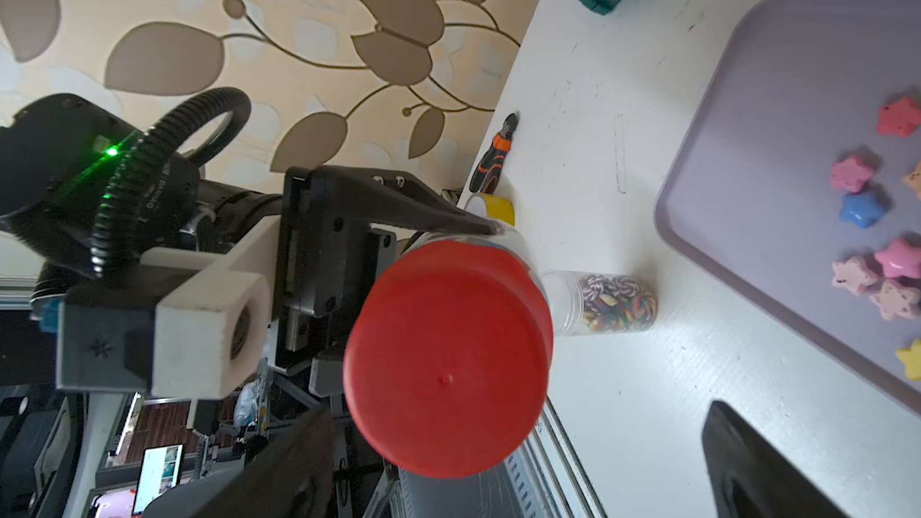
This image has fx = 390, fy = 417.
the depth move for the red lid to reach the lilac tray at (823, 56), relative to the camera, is farther
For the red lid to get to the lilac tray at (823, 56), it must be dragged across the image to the right.
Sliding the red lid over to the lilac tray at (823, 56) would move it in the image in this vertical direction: up.
